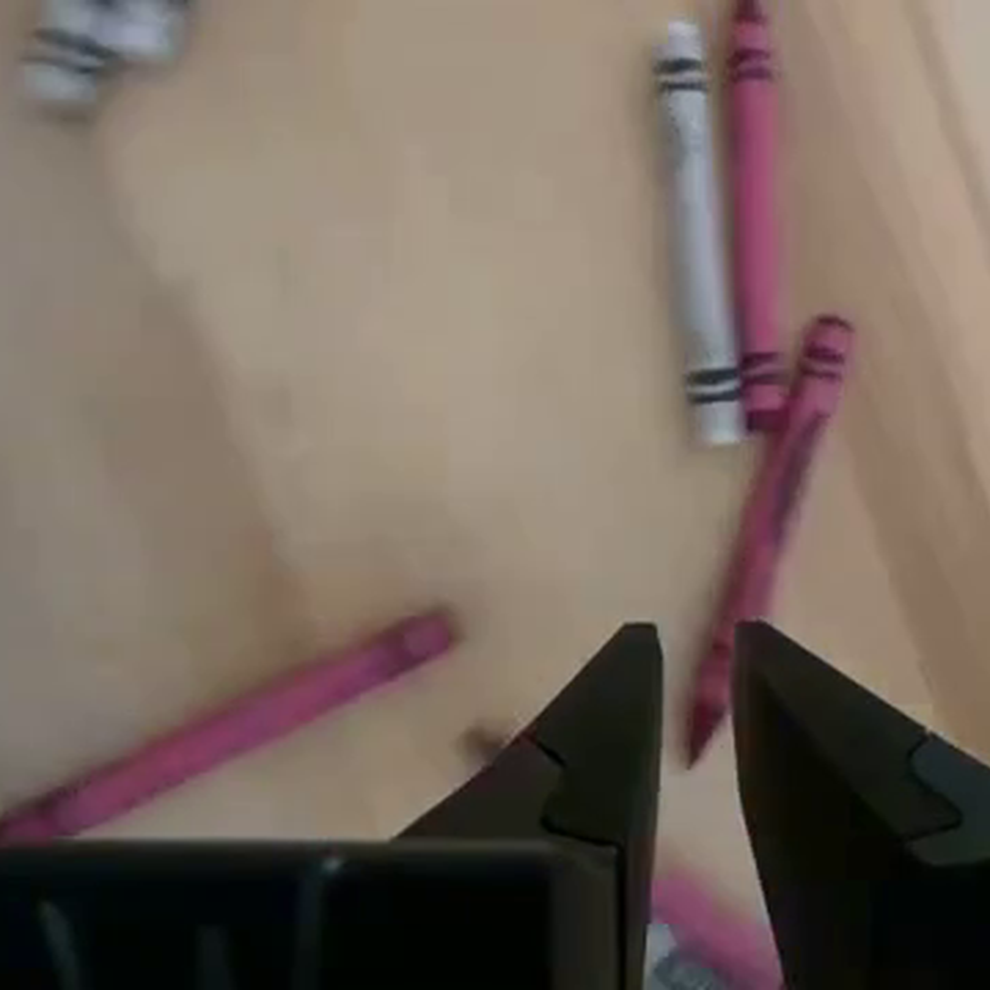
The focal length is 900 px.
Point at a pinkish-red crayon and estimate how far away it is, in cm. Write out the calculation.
Location: (774, 499)
Endpoints: (689, 758), (837, 318)
Apparent span = sqrt((837 - 689)**2 + (758 - 318)**2) = 464 px
True span ~ 9.1 cm
Distance from the camera = focal length * true span / apparent span = 900 * 9.1 / 464 = 17.7 cm
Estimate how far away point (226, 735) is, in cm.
14.9
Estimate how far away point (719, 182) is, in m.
0.18
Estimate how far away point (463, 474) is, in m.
0.17
